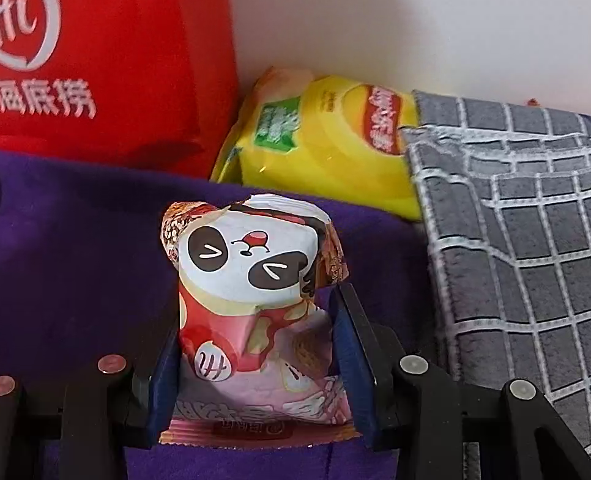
The distance between the lens and the spot at [274, 208] is 11.4cm.
Taking depth into account, the spot at [60, 298] and the spot at [274, 208] are 17.3cm apart.
From the lens, the spot at [547, 136] is about 23.0cm away.
The real-world distance between the spot at [547, 136] and the spot at [295, 174] is approximately 19.4cm.
Weighing the spot at [258, 285] against the spot at [295, 174] for camera distance, the nearer is the spot at [258, 285].
The spot at [276, 169] is at a depth of 23.3cm.
Of the spot at [382, 13] and the spot at [60, 298], the shallower in depth is the spot at [60, 298].
